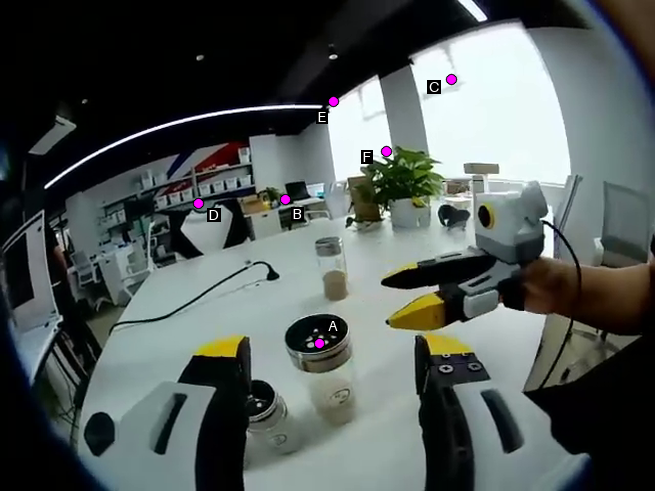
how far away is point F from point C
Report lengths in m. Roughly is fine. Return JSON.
{"answer_m": 1.6}

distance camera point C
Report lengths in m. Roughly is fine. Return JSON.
{"answer_m": 1.7}

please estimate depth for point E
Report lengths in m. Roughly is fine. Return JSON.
{"answer_m": 3.6}

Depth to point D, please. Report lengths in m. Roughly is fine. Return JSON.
{"answer_m": 4.1}

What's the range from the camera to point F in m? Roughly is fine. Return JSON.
{"answer_m": 3.0}

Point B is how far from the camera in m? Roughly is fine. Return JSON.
{"answer_m": 3.3}

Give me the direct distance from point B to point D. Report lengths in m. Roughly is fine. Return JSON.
{"answer_m": 2.4}

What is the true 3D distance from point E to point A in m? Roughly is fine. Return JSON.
{"answer_m": 4.4}

